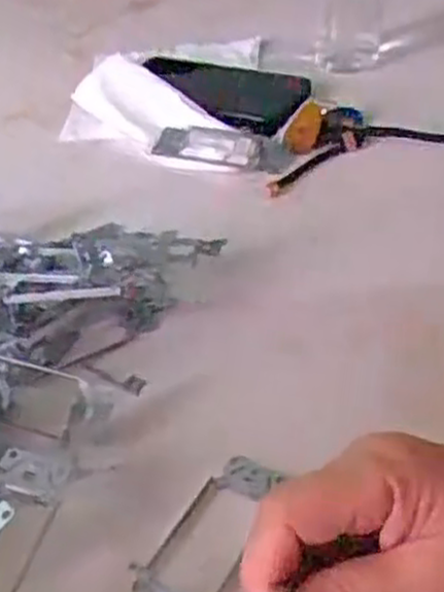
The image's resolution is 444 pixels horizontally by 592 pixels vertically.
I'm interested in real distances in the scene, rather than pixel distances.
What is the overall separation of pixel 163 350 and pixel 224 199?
153 mm

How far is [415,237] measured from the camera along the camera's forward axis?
523 mm

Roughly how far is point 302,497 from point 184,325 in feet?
0.649

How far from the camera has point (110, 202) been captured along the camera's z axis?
59.3 cm

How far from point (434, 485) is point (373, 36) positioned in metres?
0.529

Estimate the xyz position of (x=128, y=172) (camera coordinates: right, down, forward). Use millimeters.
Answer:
(-73, -95, 610)

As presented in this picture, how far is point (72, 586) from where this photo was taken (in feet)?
1.142

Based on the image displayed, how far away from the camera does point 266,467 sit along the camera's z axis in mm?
390

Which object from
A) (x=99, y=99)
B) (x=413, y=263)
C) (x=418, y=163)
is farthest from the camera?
(x=99, y=99)

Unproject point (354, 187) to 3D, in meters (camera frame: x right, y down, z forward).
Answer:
(0.093, -0.075, 0.561)

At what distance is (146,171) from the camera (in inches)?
24.02

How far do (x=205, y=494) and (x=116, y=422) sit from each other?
0.231ft

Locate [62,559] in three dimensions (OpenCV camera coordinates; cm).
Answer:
(-7.6, 12.6, 36.1)

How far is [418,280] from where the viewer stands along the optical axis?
1.622 ft

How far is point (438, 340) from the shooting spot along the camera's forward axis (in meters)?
0.456

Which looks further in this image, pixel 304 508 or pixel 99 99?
pixel 99 99

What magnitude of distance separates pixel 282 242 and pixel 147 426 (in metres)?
0.170

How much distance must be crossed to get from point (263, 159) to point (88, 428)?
0.901 ft

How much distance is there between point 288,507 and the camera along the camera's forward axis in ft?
0.957

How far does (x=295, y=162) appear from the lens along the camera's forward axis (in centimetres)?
59.7

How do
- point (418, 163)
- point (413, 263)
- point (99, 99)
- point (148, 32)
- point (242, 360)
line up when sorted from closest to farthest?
point (242, 360) < point (413, 263) < point (418, 163) < point (99, 99) < point (148, 32)

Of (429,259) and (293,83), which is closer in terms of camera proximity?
(429,259)

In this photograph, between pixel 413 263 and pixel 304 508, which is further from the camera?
pixel 413 263
